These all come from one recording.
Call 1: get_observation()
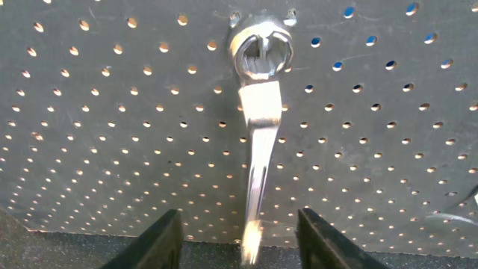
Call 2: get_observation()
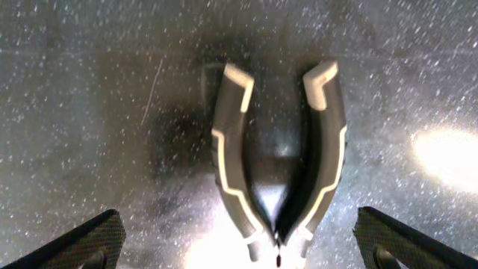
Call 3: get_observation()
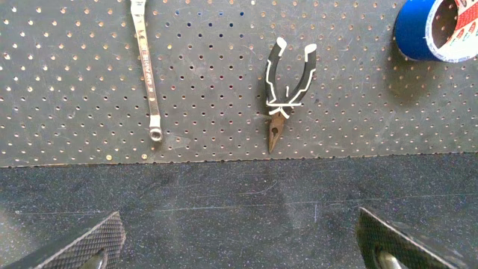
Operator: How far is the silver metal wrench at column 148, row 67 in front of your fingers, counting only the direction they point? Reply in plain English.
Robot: 23.1 cm in the pointing direction.
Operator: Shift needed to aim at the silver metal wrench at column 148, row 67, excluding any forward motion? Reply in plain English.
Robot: Shift it 12.3 cm to the left and 1.5 cm up.
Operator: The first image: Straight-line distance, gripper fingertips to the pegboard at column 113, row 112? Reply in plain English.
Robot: It's 11.4 cm.
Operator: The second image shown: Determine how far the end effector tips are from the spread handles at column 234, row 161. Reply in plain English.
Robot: I estimate 2.5 cm.
